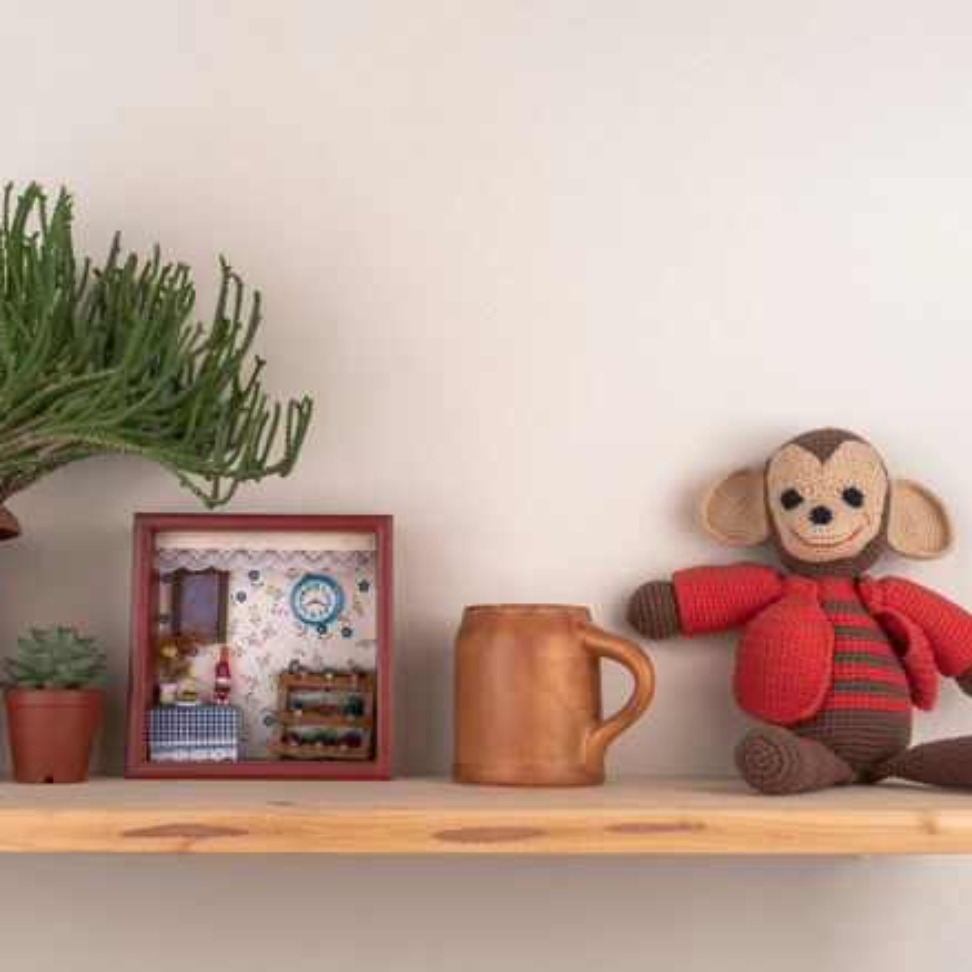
**From this vantage point, how far off is the clay mug?**
Seen from the camera, the clay mug lies at a depth of 1.015 m.

**the depth at the crochet monkey doll?**
The camera sees the crochet monkey doll at a depth of 1.069 m.

**How far away from the viewer does the spot at (560, 32) sit?**
From where the picture was taken, the spot at (560, 32) is about 1.190 m away.

**What's the camera's distance to the spot at (555, 456)?**
The estimated depth of the spot at (555, 456) from the camera is 1.150 m.

**For this image, determine the depth of the spot at (846, 282).**
The camera depth at the spot at (846, 282) is 1.171 m.

